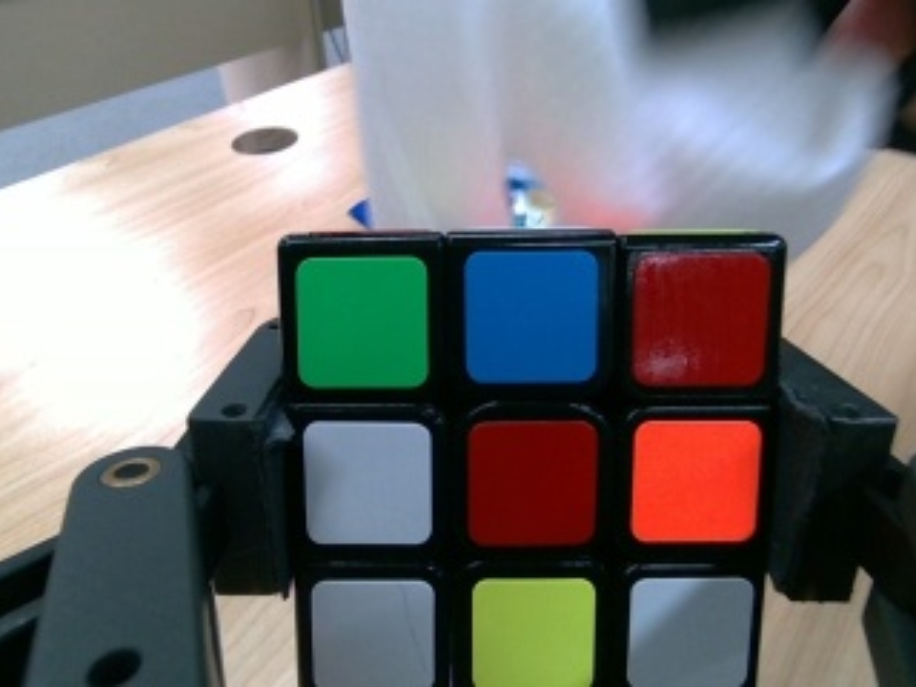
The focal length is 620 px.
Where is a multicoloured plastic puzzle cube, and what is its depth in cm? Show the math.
Pixel: (530, 370)
Opposite edges: (290, 458), (771, 458)
Size in pixels = 771 - 290 = 481 px
Actual size ≈ 6.2 cm
Depth = focal length · actual size / size in pixels = 620 · 6.2 / 481 = 8.0 cm
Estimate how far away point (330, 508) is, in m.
0.081
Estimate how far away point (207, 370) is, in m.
0.277
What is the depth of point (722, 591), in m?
0.080
